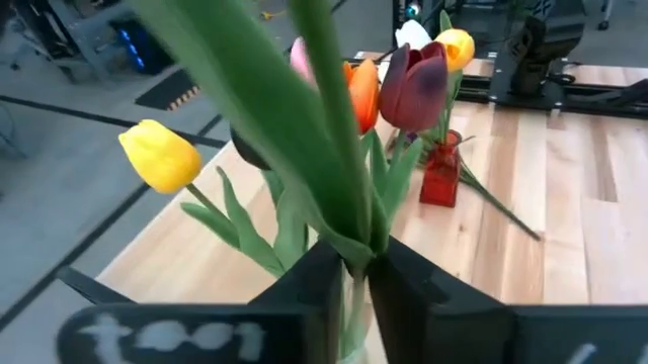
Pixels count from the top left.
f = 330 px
To get the tulip stems near (355,218) straight ahead of the gripper, up or down in its camera view? Reply in plain English.
=> Up, as the camera sees it.
